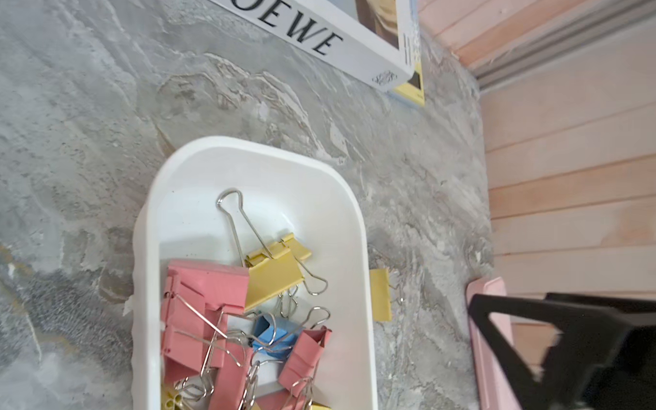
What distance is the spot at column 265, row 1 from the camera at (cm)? 26.6 cm
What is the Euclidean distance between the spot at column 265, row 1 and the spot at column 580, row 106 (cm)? 58.1 cm
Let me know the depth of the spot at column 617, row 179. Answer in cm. 59.5 cm
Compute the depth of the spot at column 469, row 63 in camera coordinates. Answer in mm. 689 mm
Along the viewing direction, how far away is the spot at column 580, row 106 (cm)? 63.5 cm
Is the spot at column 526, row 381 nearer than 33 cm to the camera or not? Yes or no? yes
